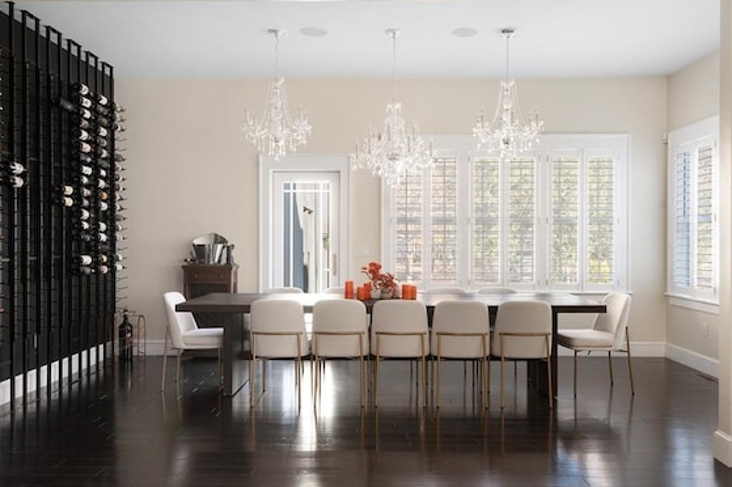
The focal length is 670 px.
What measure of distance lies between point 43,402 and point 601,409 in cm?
439

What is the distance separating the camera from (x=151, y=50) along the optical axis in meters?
6.49

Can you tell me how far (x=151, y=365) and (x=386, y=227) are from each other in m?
2.93

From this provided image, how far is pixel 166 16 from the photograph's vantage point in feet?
18.0

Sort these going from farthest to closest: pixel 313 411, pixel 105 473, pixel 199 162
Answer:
pixel 199 162 → pixel 313 411 → pixel 105 473

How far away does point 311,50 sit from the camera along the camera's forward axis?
647 centimetres

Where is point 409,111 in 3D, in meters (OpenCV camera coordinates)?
(0.50, -1.51, 7.62)

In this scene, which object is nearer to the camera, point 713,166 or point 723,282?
point 723,282

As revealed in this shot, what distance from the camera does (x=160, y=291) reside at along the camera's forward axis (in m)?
7.66

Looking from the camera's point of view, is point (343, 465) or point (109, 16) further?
point (109, 16)

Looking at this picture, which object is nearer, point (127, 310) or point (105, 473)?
point (105, 473)

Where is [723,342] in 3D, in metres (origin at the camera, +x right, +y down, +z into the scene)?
(2.13, 0.59, 3.97)

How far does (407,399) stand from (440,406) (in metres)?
0.32

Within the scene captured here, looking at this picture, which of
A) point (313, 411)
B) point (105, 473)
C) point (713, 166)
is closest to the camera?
point (105, 473)

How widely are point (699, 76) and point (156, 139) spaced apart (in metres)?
5.88

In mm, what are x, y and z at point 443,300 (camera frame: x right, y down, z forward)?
(633, 466, 5468)

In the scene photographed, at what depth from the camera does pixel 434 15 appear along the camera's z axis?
544 centimetres

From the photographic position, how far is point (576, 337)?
557cm

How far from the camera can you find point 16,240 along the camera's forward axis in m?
5.30

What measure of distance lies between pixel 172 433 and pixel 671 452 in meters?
3.18

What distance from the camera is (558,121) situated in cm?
757

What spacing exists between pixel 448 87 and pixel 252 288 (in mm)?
3225

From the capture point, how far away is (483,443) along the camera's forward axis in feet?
14.0
